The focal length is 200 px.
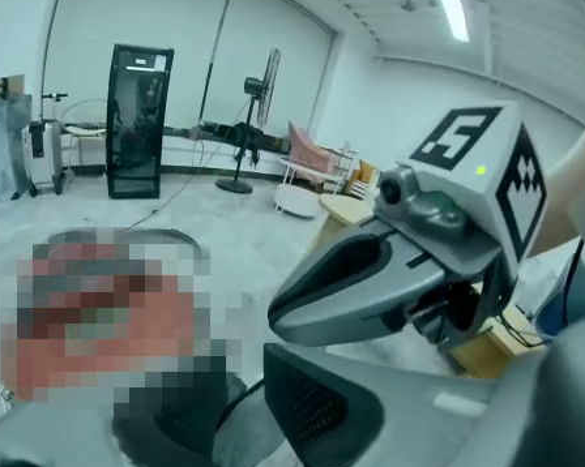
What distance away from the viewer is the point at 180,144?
1.852 metres

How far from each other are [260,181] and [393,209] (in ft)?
8.834

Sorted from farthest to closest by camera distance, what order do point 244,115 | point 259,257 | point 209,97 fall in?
point 244,115 > point 209,97 > point 259,257

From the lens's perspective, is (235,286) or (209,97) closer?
(235,286)

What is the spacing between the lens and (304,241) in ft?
4.851

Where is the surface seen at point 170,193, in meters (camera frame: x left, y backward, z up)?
(1.018, -1.445, 0.360)

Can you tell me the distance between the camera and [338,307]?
0.393ft

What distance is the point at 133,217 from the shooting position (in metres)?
0.964

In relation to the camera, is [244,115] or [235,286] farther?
[244,115]

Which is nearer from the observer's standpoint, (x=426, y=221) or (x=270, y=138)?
(x=426, y=221)

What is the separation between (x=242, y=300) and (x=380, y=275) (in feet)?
2.465

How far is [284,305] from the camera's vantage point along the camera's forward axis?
0.456 feet

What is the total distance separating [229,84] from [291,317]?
9.184ft

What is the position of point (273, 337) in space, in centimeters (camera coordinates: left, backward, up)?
(5.8, -67.3, -38.5)

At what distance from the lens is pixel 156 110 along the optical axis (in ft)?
3.238

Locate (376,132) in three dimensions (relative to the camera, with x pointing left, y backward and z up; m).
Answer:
(-1.560, -3.366, 1.796)

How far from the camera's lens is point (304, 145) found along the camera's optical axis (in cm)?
249.3

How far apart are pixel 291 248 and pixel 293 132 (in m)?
1.914

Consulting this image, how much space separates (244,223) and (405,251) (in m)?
1.353

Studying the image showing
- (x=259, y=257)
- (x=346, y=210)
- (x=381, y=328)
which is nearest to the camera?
(x=381, y=328)

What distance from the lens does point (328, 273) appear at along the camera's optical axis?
0.156 meters

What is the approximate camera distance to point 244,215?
153.0 cm

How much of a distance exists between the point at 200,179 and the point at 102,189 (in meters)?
1.064
